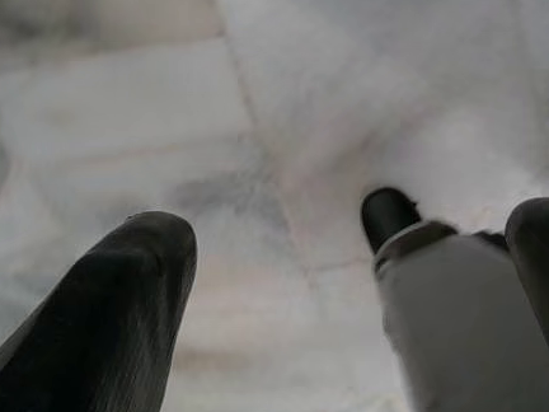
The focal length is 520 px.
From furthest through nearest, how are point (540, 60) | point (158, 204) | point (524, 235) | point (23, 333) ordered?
point (158, 204), point (540, 60), point (524, 235), point (23, 333)

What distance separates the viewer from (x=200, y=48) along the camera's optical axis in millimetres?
611

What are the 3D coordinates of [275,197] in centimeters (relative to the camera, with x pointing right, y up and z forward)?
(0.2, 1.0, 62.9)

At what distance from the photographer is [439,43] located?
22.50 inches

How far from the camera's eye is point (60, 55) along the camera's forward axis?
640 millimetres

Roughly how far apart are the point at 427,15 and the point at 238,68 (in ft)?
0.73

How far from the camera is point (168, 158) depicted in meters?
0.64

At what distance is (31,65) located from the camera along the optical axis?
0.65 m

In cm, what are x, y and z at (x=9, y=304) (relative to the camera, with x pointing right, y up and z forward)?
(-34.3, -12.8, 71.0)

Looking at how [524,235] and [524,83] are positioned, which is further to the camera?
[524,83]

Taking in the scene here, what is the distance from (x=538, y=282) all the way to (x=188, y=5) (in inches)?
23.12

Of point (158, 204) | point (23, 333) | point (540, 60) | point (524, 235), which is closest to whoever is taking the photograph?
point (23, 333)

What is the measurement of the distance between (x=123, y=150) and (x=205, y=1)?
0.20 metres

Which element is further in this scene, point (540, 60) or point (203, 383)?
point (203, 383)

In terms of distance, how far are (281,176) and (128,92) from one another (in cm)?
20.6

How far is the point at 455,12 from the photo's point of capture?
56.4cm

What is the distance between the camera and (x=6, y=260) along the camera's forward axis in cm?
69.9

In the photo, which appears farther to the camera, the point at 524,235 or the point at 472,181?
the point at 472,181

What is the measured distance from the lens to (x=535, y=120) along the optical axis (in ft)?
1.88

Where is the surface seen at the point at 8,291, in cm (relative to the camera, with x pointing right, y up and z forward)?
(-34.3, -11.1, 70.7)

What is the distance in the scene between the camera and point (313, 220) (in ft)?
2.06

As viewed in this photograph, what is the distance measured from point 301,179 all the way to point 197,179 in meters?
0.13

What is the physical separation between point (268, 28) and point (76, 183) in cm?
30.2
